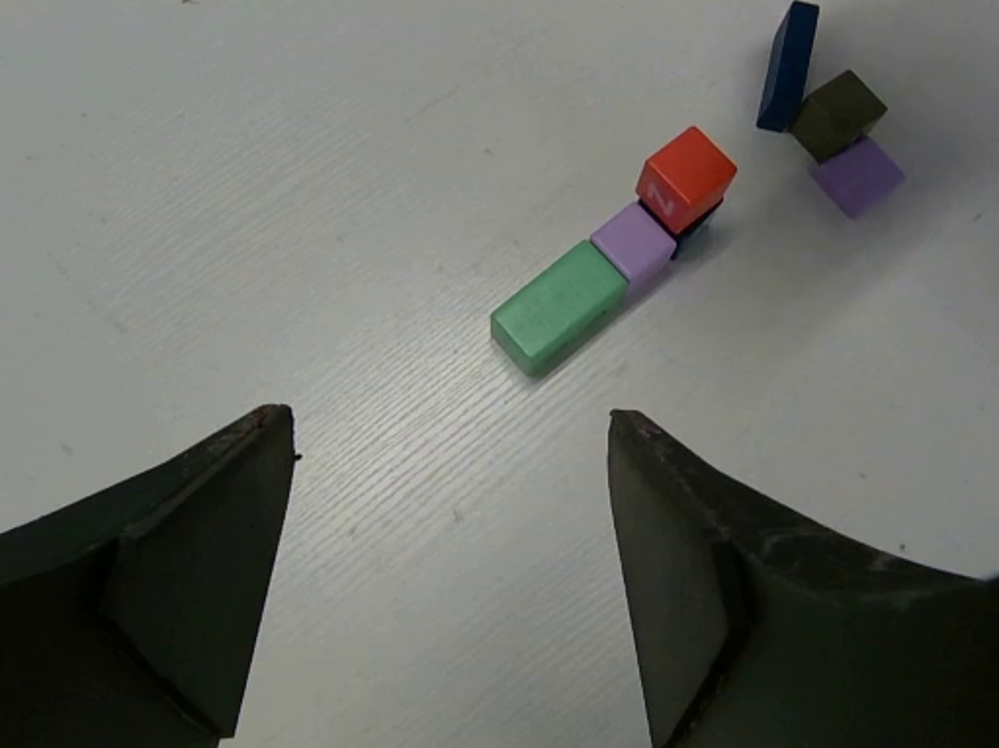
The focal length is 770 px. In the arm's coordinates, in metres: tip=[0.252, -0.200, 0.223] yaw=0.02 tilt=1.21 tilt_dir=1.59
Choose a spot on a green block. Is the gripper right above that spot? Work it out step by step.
Green block: pixel (558, 305)
Where the gripper would land: (464, 524)
Gap right in the image ~ 0.042 m
Gap up in the image ~ 0.094 m
Image right, in the arm's axes = (cos(yaw), sin(yaw)) = (cos(0.02), sin(0.02)) = (1.000, 0.020)
Image up, in the arm's axes = (-sin(yaw), cos(yaw)) = (-0.020, 1.000)
Move = gap right * image right + gap up * image up = 0.042 * (1.000, 0.020) + 0.094 * (-0.020, 1.000) = (0.040, 0.095) m
Target = tip + move = (0.252, -0.200) + (0.040, 0.095) = (0.292, -0.105) m
Distance to move = sqrt(0.040**2 + 0.095**2) = 0.103 m
Lined up (within 0.02 m)? 0.103 >= 0.02, so no
